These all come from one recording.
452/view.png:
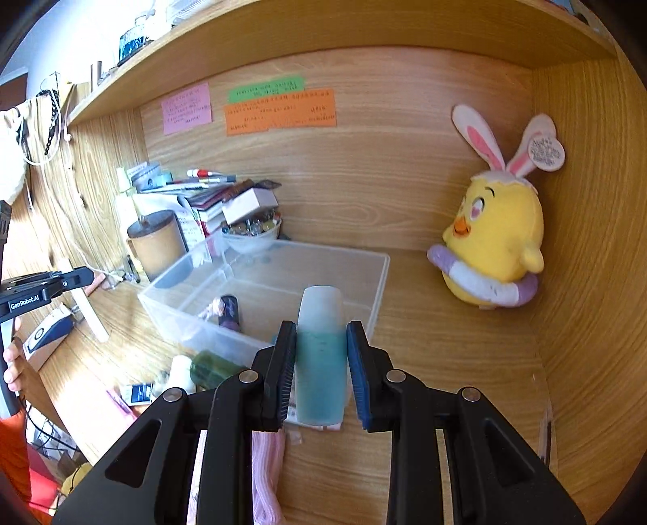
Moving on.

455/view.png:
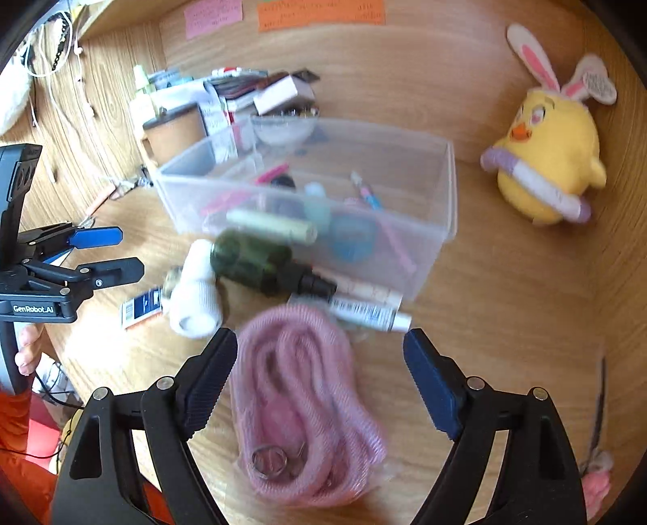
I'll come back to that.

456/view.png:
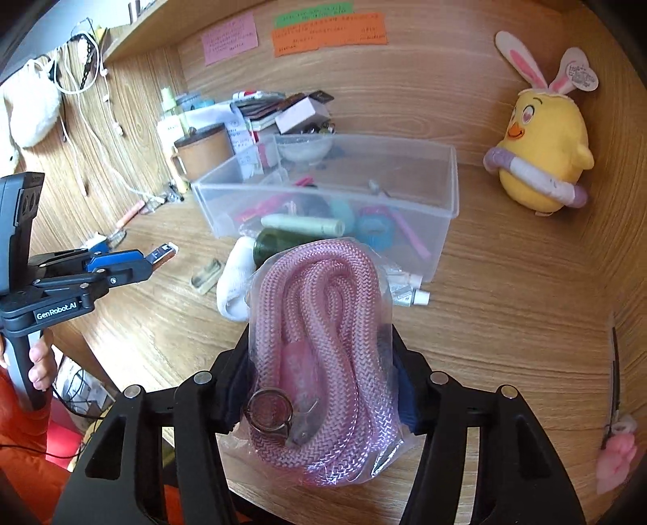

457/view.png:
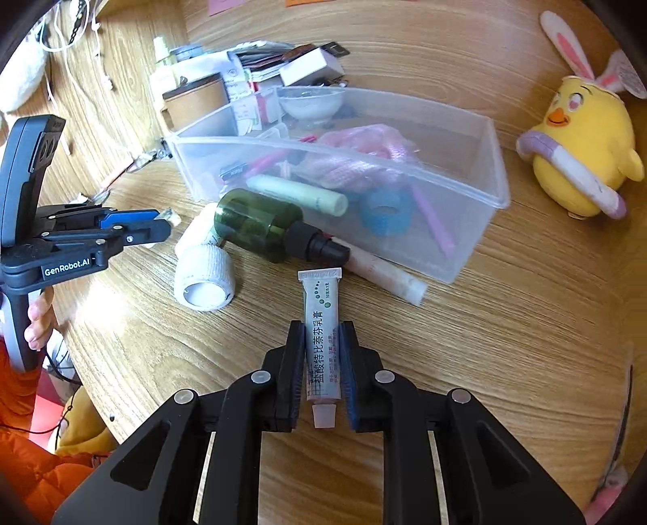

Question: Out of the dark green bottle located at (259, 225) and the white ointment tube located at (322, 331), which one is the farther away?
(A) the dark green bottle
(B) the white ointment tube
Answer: A

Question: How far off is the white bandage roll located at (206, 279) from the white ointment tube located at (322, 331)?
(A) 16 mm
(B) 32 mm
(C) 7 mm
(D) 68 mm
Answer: D

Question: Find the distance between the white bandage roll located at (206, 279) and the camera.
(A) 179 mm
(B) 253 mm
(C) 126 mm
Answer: C

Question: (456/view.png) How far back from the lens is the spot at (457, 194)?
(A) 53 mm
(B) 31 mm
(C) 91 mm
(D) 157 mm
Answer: D

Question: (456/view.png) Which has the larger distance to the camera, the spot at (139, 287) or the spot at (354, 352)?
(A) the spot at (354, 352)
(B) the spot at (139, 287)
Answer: B

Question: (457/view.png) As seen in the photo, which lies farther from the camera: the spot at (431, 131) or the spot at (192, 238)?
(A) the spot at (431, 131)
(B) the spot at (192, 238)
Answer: A

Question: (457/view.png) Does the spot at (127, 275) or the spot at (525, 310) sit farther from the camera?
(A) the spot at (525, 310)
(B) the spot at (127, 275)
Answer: B

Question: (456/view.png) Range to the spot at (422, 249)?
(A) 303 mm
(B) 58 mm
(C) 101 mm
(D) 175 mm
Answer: D

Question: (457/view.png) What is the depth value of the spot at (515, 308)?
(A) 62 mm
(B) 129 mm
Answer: B

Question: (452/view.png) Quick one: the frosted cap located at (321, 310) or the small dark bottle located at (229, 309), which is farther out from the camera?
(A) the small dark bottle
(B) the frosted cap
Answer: A

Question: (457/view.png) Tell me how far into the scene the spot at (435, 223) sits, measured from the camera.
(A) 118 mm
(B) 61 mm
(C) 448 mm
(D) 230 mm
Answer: A

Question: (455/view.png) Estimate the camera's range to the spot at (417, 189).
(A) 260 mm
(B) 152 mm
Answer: A

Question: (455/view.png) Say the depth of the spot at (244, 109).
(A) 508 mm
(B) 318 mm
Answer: B

